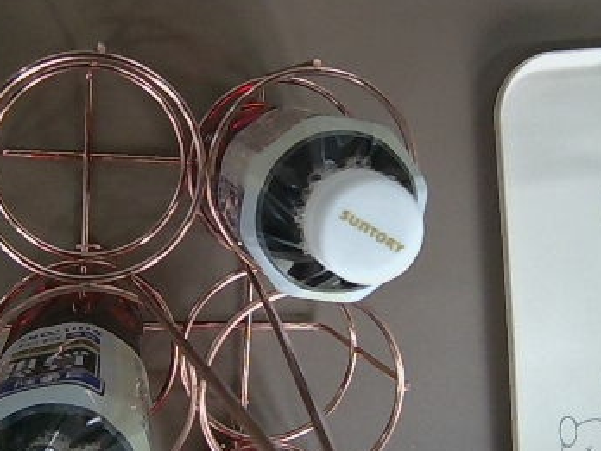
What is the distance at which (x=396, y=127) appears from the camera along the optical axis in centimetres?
45.0

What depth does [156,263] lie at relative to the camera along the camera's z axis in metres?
0.423

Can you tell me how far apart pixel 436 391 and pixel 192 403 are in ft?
0.470

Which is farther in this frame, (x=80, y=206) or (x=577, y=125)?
(x=577, y=125)

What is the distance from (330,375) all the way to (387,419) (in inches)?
1.75

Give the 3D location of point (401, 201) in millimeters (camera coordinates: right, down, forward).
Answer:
(28, -7, 227)

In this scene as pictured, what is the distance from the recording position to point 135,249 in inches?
16.46

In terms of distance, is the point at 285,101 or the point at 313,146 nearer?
the point at 313,146

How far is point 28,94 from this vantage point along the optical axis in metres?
0.395

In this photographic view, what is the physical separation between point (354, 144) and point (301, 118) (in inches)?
1.15

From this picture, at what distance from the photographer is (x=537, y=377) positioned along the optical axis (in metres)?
0.491

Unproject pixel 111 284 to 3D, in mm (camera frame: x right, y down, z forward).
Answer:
(-99, 31, 414)

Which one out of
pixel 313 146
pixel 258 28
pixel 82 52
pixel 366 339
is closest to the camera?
pixel 313 146

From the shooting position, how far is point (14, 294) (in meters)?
0.400

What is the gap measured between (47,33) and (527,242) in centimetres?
29.2

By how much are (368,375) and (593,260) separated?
154mm

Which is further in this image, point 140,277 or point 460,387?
point 460,387

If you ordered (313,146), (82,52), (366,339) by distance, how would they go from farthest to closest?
1. (366,339)
2. (82,52)
3. (313,146)

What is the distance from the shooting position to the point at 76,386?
256 mm

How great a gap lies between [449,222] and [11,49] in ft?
0.838

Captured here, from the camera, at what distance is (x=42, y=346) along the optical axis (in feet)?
0.953

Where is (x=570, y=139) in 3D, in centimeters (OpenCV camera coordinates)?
(15.7, -5.0, 47.9)

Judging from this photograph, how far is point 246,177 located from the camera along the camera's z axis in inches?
10.74
